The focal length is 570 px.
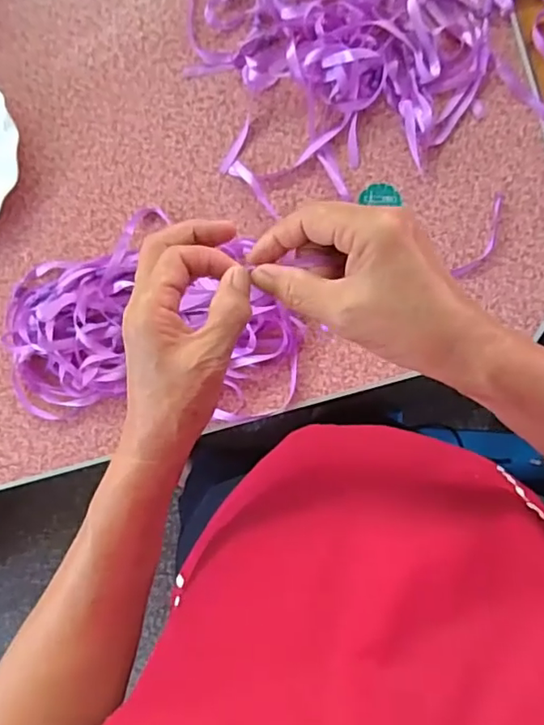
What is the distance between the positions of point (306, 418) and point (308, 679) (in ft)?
3.661

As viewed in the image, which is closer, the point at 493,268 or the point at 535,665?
the point at 535,665

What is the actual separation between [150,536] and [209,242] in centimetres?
18.5

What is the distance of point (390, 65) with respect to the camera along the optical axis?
0.584m

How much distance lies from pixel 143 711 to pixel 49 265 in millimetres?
513

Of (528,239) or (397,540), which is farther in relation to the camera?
(528,239)

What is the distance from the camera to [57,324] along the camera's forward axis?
59.5 centimetres

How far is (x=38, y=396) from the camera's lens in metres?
0.625

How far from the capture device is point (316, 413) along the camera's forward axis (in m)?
1.334

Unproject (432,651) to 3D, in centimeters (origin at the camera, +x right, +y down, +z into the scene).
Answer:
(5.8, 10.5, 20.8)

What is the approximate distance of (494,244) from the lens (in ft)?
1.957

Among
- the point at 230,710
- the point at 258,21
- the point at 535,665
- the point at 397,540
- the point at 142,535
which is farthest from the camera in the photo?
the point at 258,21

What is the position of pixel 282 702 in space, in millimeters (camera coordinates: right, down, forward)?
(4, 124, 206)

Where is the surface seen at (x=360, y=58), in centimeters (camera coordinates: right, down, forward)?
(8.6, -30.0, 57.1)

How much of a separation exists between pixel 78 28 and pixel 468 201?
0.456m

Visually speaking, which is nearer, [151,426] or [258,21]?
[151,426]

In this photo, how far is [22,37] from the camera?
616 millimetres

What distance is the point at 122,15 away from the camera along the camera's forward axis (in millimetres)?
608

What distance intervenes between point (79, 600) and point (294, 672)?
0.532 ft

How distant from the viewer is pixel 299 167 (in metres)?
0.606

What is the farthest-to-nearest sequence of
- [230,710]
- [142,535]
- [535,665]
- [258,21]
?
1. [258,21]
2. [142,535]
3. [230,710]
4. [535,665]

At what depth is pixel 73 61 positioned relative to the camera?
2.019ft

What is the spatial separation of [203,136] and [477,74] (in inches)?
11.24
